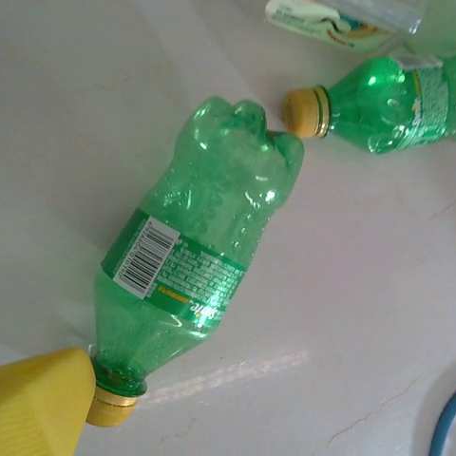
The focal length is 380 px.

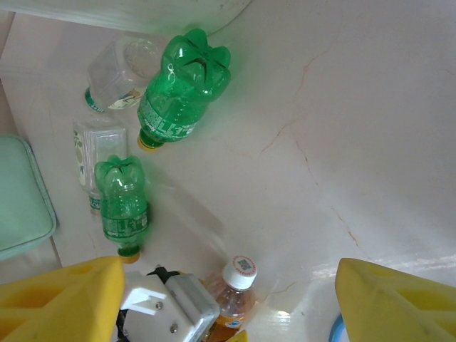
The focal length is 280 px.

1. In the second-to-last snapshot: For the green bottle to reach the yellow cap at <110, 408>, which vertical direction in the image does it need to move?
down
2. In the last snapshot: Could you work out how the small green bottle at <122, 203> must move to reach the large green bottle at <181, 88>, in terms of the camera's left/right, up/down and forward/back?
9.3 cm right, 11.1 cm up, 11.3 cm back
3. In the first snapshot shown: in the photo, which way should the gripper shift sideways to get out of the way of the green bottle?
right
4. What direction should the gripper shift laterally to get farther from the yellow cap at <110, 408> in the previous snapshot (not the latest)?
right
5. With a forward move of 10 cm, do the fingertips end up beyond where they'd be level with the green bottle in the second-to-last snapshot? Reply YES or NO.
YES
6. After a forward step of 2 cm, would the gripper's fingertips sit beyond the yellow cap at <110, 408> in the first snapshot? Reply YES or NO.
NO
